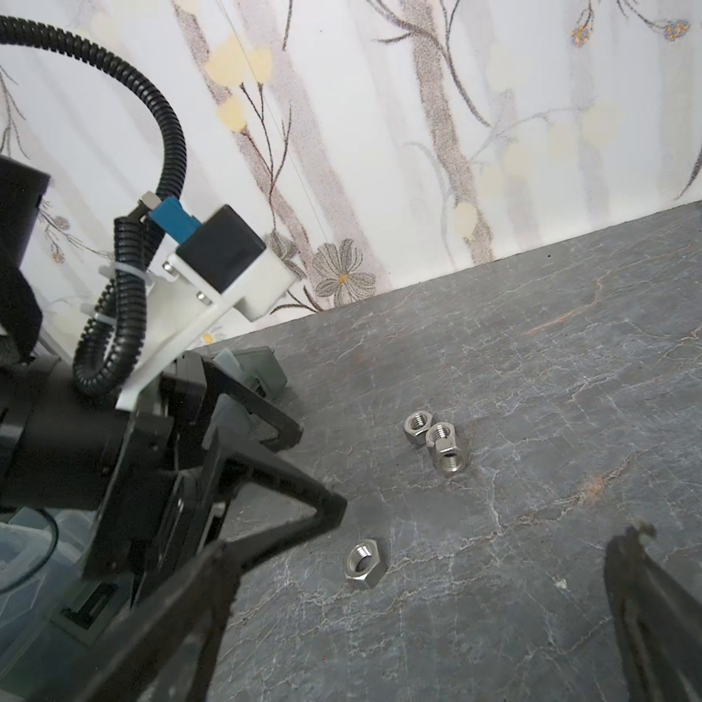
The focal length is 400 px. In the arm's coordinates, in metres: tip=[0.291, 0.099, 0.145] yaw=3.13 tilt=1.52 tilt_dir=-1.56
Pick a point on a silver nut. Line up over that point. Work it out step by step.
Silver nut: pixel (364, 566)
Spot straight below the gripper: below the picture
Gap right in the picture: about -0.087 m
Gap up in the picture: about 0.098 m
Picture right, in the arm's axes = (cos(yaw), sin(yaw)) = (cos(3.13), sin(3.13)) = (-1.000, 0.012)
Picture up, in the arm's axes = (-sin(yaw), cos(yaw)) = (-0.012, -1.000)
Move = gap right * picture right + gap up * picture up = -0.087 * (-1.000, 0.012) + 0.098 * (-0.012, -1.000) = (0.086, -0.099) m
New position = tip + move = (0.291, 0.099) + (0.086, -0.099) = (0.377, 0.000) m
Distance to move = sqrt(0.086^2 + (-0.099)^2) = 0.131 m
Lined up already (within 0.02 m)? 0.131 >= 0.02, so no
